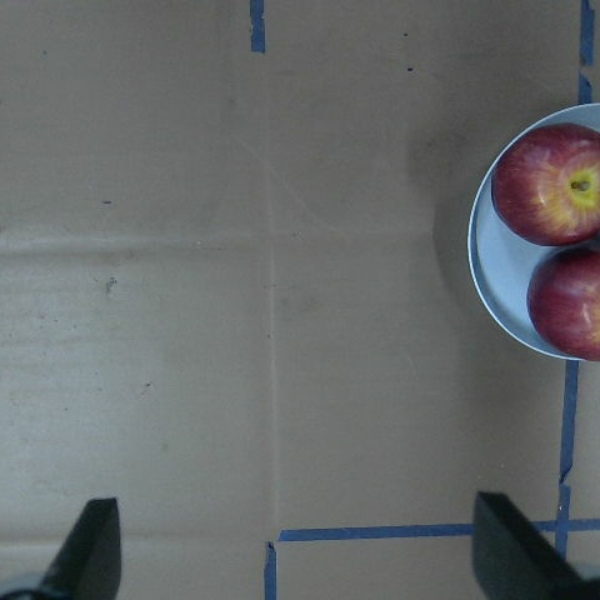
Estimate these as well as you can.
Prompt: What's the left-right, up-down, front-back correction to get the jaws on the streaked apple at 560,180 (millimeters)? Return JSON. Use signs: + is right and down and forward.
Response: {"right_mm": 175, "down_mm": -111, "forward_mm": 206}

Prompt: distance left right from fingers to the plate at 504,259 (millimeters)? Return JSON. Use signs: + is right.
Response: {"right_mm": 169}

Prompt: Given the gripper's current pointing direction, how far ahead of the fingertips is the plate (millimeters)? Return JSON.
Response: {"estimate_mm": 268}

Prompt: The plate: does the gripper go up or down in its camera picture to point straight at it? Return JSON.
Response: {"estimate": "up"}

